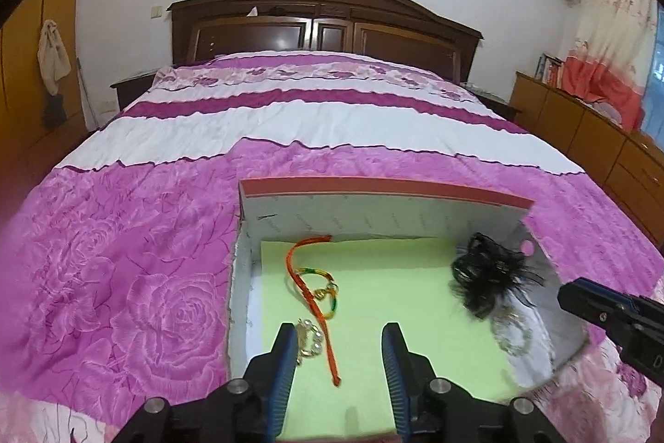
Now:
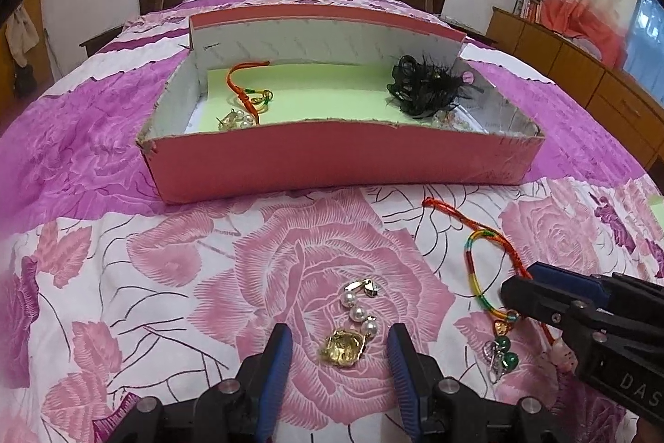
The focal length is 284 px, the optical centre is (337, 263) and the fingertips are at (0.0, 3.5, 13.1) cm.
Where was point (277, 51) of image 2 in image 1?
[341, 226]
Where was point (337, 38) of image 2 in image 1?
[408, 213]
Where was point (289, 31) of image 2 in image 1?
[357, 206]
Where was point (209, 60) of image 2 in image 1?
[263, 230]
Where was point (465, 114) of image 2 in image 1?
[522, 304]
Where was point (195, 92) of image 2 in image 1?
[248, 265]
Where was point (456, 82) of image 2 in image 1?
[518, 262]
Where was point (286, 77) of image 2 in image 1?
[348, 253]
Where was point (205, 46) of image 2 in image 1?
[260, 216]
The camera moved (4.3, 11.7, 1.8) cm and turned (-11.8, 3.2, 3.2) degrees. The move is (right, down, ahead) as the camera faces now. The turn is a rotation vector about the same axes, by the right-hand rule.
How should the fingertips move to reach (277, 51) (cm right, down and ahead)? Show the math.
In image 1: (341, 226)
Lens distortion: too large to triangulate
Estimated depth: about 20.4 cm
Right of the camera: about -5.5 cm
Down from the camera: about -19.5 cm
Offset = (right, down, depth) - fingertips = (-5.5, -19.5, 20.4) - (0.0, 3.5, 13.1) = (-5.5, -23.0, 7.3) cm
Would closing now pinch that exact spot? no
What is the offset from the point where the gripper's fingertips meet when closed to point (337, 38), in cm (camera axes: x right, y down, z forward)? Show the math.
In image 1: (408, 213)
Lens distortion: too large to triangulate
Estimated depth: about 20.2 cm
Right of the camera: about 0.0 cm
Down from the camera: about -20.8 cm
Offset = (right, down, depth) - fingertips = (0.0, -20.8, 20.2) - (0.0, 3.5, 13.1) = (0.0, -24.3, 7.1) cm
Would closing now pinch that exact spot? no
